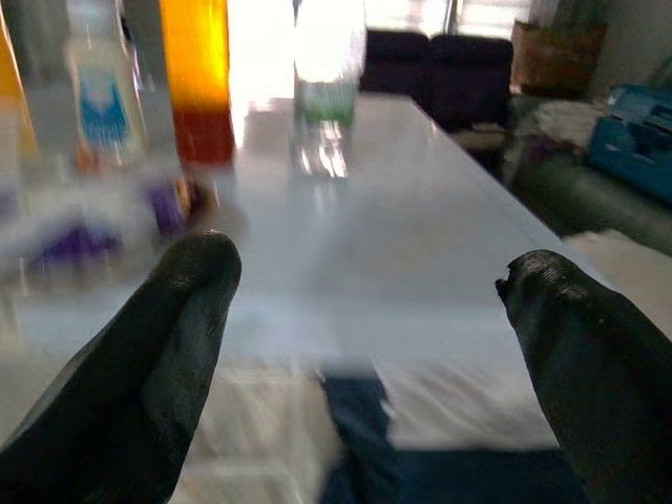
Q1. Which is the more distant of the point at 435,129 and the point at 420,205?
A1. point at 435,129

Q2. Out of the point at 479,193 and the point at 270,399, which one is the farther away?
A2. point at 270,399

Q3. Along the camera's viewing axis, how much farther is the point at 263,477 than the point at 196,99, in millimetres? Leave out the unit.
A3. 453

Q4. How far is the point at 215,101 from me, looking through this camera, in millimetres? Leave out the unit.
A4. 382

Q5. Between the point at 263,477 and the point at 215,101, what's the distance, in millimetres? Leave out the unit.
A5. 746

